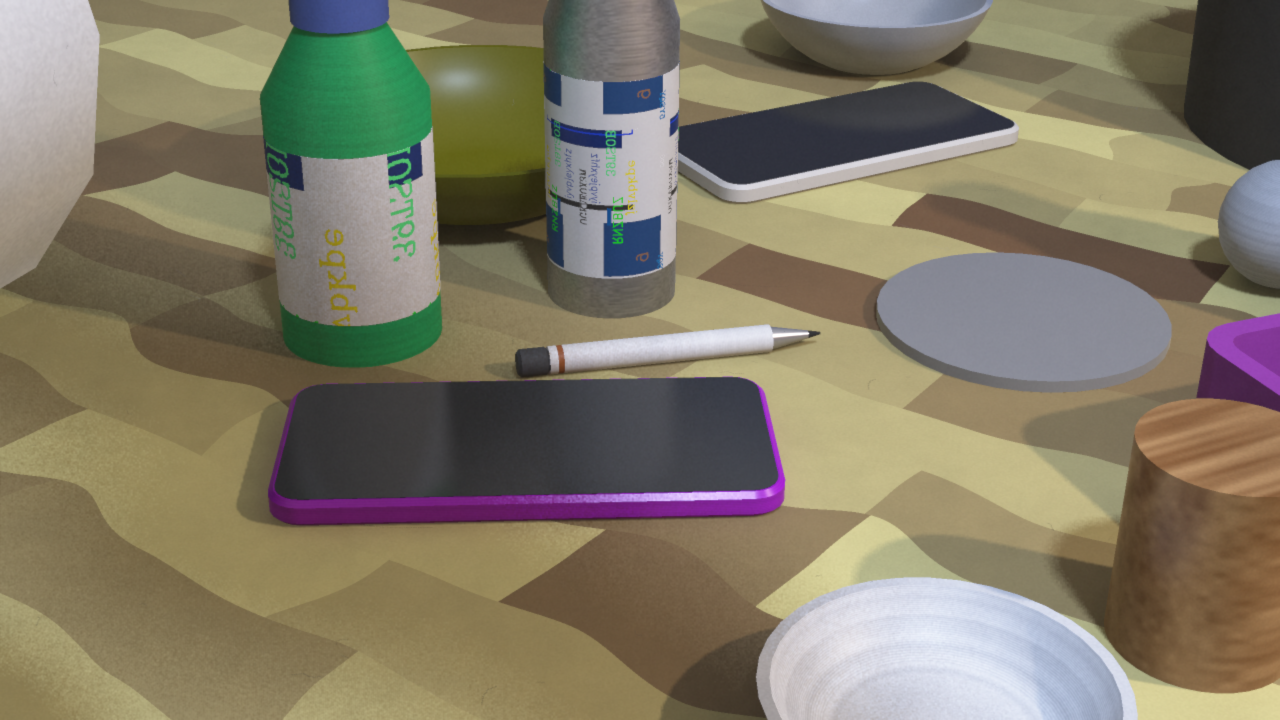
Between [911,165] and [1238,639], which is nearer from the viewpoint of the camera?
[1238,639]

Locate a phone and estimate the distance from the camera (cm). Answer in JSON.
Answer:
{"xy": [526, 451], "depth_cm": 49.9}

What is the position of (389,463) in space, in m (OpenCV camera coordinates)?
(-0.071, 0.029, 0.492)

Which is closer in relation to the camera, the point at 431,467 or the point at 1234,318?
the point at 431,467

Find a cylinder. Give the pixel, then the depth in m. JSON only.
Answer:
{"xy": [1200, 548], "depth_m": 0.402}

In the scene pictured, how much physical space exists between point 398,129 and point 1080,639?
0.833 feet

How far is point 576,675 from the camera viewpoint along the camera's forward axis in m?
0.42

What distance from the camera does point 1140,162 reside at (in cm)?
72.5

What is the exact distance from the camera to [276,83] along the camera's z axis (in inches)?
20.87

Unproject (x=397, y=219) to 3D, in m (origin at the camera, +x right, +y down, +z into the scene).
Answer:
(-0.075, -0.044, 0.542)

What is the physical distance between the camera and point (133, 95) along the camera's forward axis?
788mm

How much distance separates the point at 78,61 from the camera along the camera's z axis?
221mm

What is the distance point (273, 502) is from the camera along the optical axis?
47.7 centimetres

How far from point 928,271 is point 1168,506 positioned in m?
0.23

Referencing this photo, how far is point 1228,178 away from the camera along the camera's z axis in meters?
0.71

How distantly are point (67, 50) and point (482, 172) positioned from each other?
18.99 inches

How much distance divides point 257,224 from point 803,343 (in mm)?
221

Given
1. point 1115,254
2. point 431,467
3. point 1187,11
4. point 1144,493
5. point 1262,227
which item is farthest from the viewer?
point 1187,11

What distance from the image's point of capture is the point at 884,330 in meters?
0.58
